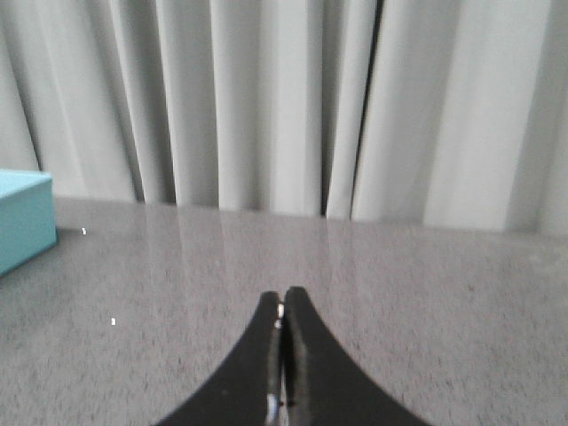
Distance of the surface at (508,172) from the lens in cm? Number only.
65
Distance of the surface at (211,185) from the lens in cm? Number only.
83
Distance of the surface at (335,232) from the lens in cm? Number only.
68
